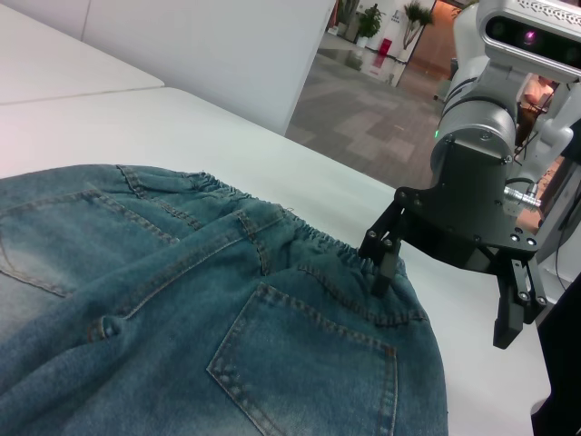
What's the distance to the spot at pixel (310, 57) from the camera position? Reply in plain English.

The spot at pixel (310, 57) lies at roughly 85.2 centimetres from the camera.

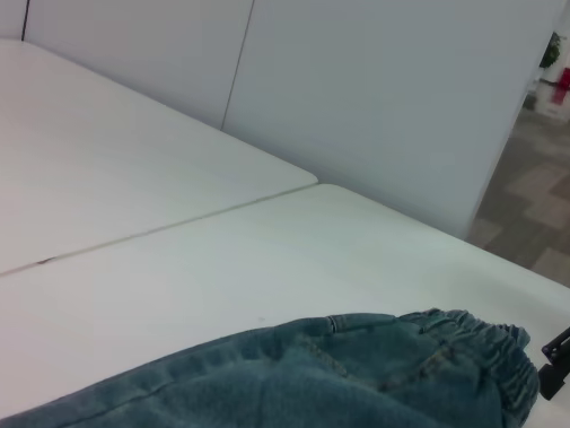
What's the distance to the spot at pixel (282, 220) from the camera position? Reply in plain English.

The spot at pixel (282, 220) lies at roughly 73.1 centimetres from the camera.

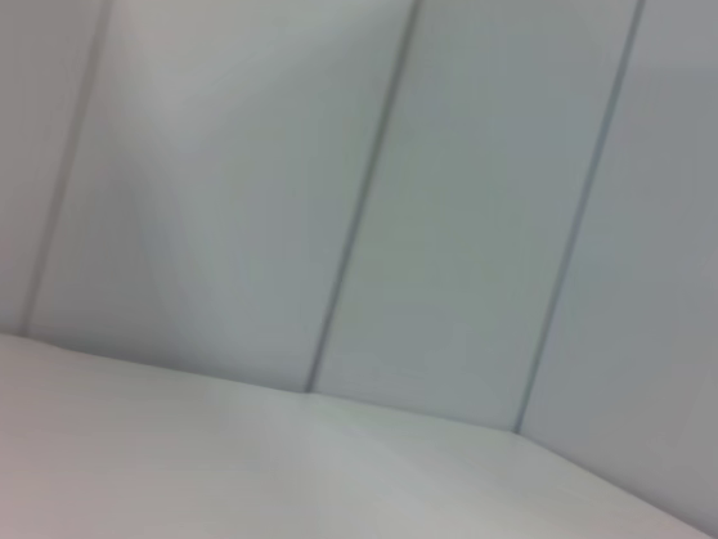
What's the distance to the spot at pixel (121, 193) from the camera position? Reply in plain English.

The spot at pixel (121, 193) lies at roughly 92.6 centimetres from the camera.

